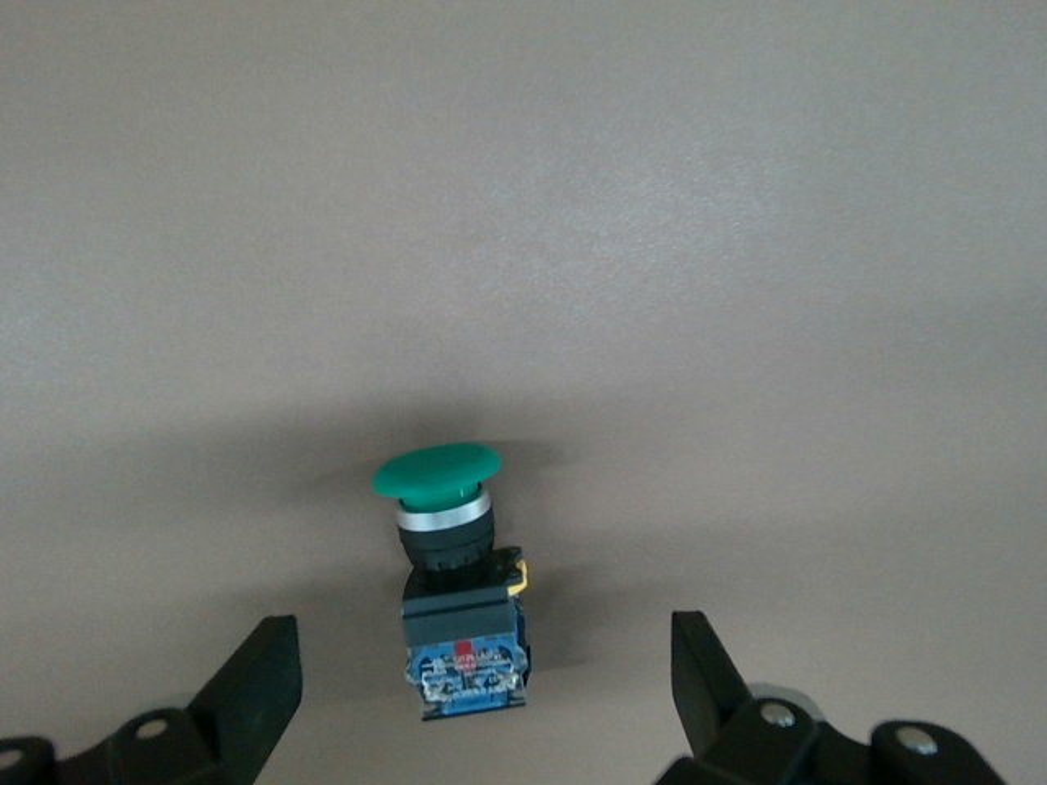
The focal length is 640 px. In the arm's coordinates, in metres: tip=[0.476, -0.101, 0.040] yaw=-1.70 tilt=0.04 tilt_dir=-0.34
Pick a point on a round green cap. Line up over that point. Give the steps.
Round green cap: at (434, 478)
Spot straight below the gripper: (489, 585)
Error right in the image ≈ -0.016 m
Error up in the image ≈ 0.032 m
Image right, in the arm's axes = (cos(yaw), sin(yaw)) = (cos(-1.70), sin(-1.70)) = (-0.129, -0.992)
Image up, in the arm's axes = (-sin(yaw), cos(yaw)) = (0.992, -0.129)
Move = error right * image right + error up * image up = -0.016 * (-0.129, -0.992) + 0.032 * (0.992, -0.129) = (0.034, 0.012) m
New position = tip + move = (0.476, -0.101) + (0.034, 0.012) = (0.510, -0.089) m
Distance to move = sqrt(0.034^2 + 0.012^2) = 0.036 m
Lined up to begin with (within 0.02 m)? 0.036 >= 0.02, so no
